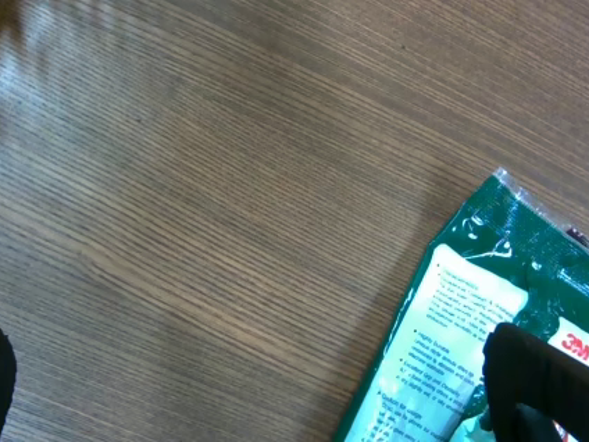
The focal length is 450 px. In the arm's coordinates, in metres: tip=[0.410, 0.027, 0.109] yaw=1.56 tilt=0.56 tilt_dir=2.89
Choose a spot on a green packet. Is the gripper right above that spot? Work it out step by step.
Green packet: pixel (513, 268)
Going straight down, the gripper lands at: (210, 285)
Offset right in the picture ≈ 0.153 m
Offset up in the picture ≈ 0.007 m
Picture right, in the arm's axes = (cos(yaw), sin(yaw)) = (cos(1.56), sin(1.56)) = (0.011, 1.000)
Picture up, in the arm's axes = (-sin(yaw), cos(yaw)) = (-1.000, 0.011)
Move = offset right * picture right + offset up * picture up = 0.153 * (0.011, 1.000) + 0.007 * (-1.000, 0.011) = (-0.005, 0.153) m
Goal = tip + move = (0.410, 0.027) + (-0.005, 0.153) = (0.405, 0.180) m
Length of the move = sqrt((-0.005)^2 + 0.153^2) = 0.153 m
Lined up (within 0.02 m)? 0.153 >= 0.02, so no
